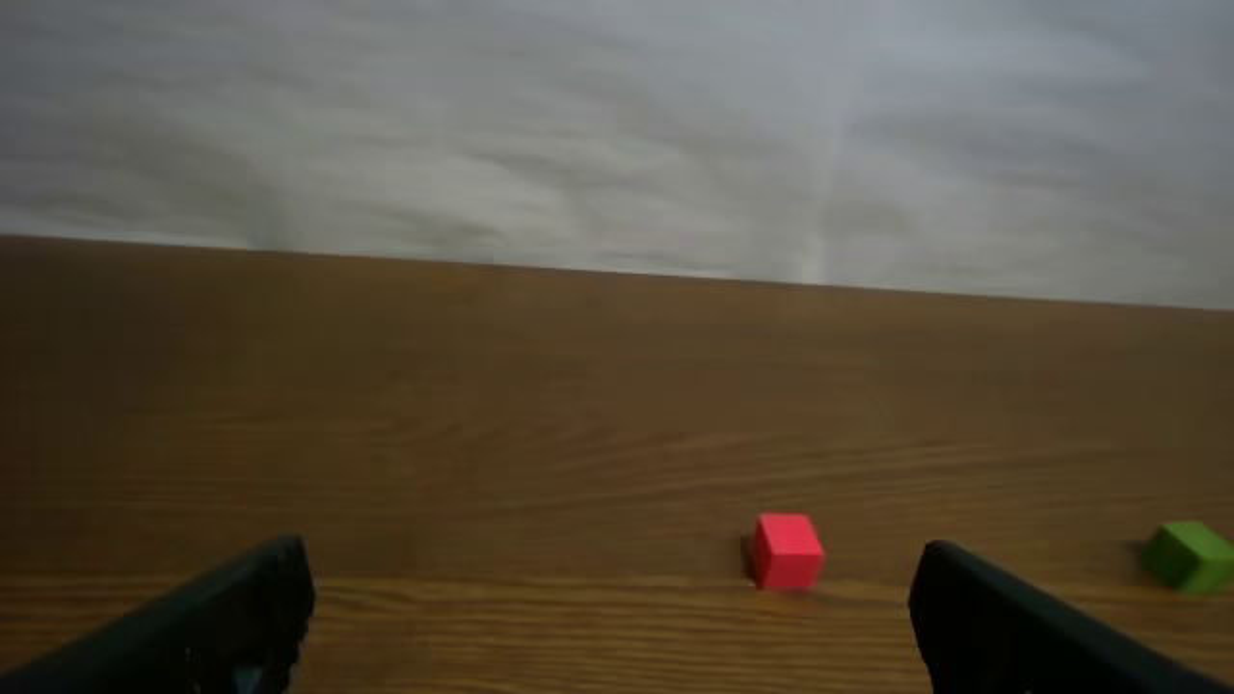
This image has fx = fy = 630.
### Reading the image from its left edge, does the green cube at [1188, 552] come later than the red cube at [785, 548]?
yes

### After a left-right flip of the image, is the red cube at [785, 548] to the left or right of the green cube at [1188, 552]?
right

